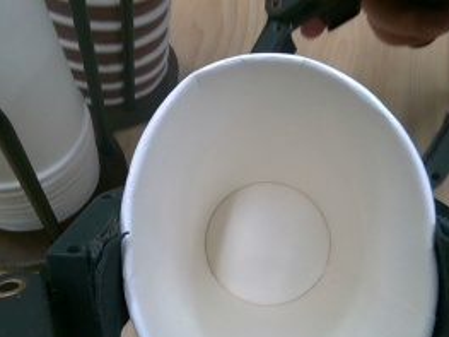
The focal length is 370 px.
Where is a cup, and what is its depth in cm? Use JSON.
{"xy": [280, 231], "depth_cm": 12.1}
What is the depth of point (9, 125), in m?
0.114
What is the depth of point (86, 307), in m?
0.070
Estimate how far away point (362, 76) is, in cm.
32.3
